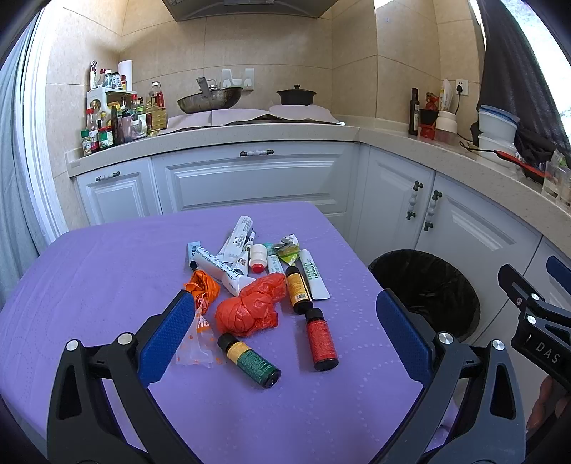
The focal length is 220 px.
In this picture, how far from the camera is the black-lined round trash bin at pixel (425, 286)?
46.6cm

The yellow-labelled brown bottle at pixel (298, 290) and the green label at pixel (250, 361): distance?
10.4cm

Is the white tubes at pixel (218, 266) nearer the camera than the crumpled orange plastic bag at pixel (252, 309) is? (Y/N)
N

quick q: the green label at pixel (250, 361) under 37cm from the cam? (Y/N)
Y

The yellow-labelled brown bottle at pixel (298, 290) — depth?
25.1cm

How distant is the red label at pixel (320, 339) from the crumpled orange plastic bag at pixel (252, 309)?
7.3cm

Distance from camera: which is greater, the red label at pixel (320, 339) or point (378, 87)?
point (378, 87)

